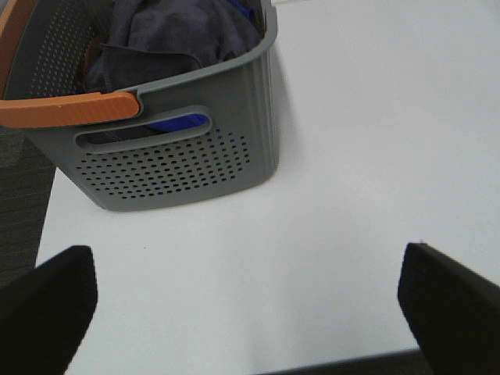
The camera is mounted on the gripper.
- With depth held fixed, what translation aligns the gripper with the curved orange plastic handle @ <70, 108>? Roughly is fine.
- left by 13 cm, up by 1 cm
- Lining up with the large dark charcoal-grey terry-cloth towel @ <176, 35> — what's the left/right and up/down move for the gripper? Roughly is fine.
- left by 9 cm, up by 6 cm
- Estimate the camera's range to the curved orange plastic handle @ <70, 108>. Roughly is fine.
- 29 cm
